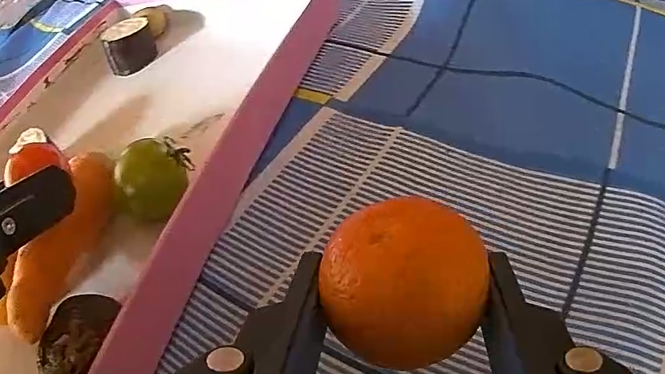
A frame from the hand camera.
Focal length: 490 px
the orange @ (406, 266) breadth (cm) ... 3.6
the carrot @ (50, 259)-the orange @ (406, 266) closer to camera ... orange
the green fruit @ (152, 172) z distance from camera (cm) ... 17.4
